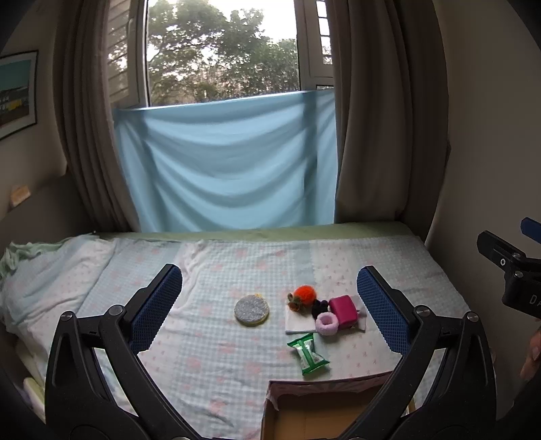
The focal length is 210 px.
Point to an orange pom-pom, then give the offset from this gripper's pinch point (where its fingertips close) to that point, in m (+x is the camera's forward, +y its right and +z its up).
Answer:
[305, 293], offset (0.448, 0.102, -0.216)

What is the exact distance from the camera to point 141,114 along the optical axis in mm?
893

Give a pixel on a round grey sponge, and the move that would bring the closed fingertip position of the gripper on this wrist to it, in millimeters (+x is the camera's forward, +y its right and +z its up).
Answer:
(252,309), offset (457, -56, -276)

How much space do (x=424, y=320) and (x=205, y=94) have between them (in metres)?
1.105

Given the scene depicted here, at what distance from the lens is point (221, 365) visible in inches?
16.82

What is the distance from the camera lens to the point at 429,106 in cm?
65.2

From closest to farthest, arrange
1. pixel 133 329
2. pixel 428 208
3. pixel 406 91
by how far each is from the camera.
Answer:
pixel 133 329 < pixel 406 91 < pixel 428 208

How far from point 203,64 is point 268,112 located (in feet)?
1.427

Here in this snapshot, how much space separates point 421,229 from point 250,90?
113.2 cm

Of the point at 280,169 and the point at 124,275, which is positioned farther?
the point at 280,169

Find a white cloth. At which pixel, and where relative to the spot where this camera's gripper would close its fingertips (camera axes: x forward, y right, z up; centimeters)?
[297,321], offset (41.2, 7.8, -29.4)

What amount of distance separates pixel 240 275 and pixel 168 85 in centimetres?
99.4

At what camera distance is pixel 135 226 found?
3.446 ft

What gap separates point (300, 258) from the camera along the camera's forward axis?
0.777m

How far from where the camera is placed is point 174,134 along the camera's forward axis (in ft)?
3.147

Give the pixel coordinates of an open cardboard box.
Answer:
[324,409]

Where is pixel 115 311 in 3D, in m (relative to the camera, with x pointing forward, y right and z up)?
(0.065, -0.069, -0.045)

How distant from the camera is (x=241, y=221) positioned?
1.190 m

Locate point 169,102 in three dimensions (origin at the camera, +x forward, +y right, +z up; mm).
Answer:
(905, -529, 555)

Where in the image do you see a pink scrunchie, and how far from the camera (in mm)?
(326,323), 500 mm

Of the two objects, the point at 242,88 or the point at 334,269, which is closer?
the point at 334,269

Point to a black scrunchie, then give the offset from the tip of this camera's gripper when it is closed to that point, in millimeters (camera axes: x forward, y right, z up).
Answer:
(319, 307), offset (409, 140, -247)

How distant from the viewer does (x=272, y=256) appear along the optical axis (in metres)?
0.797
